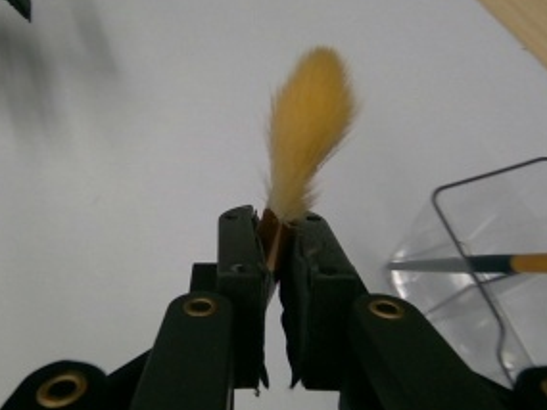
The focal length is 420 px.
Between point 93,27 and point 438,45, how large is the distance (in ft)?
1.034

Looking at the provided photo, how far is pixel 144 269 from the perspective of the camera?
0.282 meters

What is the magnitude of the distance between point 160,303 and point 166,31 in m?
0.256

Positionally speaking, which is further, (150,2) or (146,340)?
(150,2)

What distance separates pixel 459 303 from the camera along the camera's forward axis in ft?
0.648

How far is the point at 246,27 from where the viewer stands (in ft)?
1.256

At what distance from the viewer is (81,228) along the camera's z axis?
295 millimetres

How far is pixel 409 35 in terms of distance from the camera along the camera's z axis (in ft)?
1.226

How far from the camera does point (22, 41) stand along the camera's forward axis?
14.99 inches

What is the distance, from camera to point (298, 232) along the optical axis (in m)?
0.095

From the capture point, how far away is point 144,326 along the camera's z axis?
0.265 meters

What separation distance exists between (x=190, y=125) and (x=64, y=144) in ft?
0.350

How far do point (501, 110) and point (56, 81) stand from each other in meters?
0.371

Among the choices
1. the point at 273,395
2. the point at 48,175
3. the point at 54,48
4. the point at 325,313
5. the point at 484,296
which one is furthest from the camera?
the point at 54,48

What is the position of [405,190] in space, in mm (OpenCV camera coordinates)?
(93, -10, 307)

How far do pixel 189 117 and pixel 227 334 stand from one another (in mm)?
295

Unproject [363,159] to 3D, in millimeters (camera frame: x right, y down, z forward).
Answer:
(66, -33, 319)

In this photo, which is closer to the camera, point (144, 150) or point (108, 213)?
point (108, 213)

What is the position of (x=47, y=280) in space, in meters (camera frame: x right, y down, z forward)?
(-0.160, 0.054, 0.278)

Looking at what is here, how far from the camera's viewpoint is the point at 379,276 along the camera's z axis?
0.916 ft

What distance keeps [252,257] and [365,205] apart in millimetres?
227

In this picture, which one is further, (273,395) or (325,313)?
(273,395)

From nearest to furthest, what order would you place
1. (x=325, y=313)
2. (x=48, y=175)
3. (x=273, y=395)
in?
(x=325, y=313)
(x=273, y=395)
(x=48, y=175)
